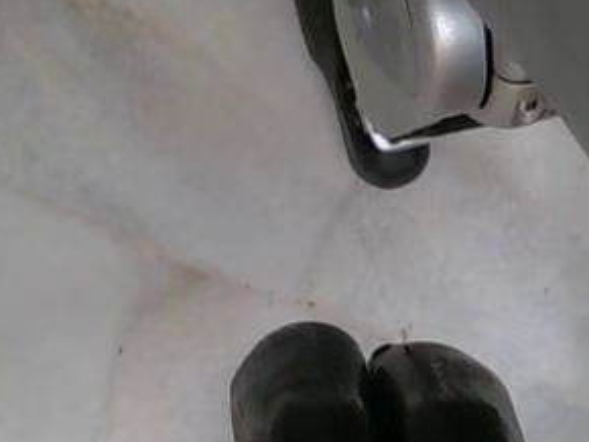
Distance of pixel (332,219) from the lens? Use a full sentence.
The z-distance from the camera to pixel (332,219) is 61.3 cm.
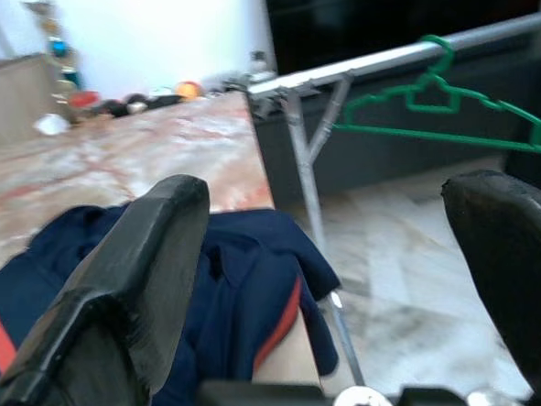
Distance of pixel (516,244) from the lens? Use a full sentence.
The z-distance from the camera to pixel (516,244) is 7.2 cm.
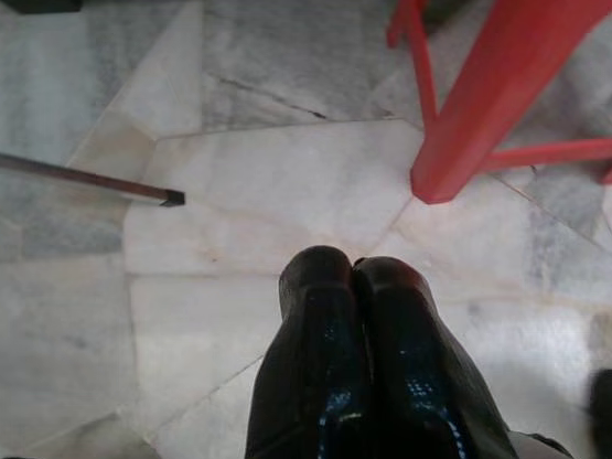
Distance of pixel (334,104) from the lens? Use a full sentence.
The z-distance from the camera to pixel (334,104) is 75.0 cm.
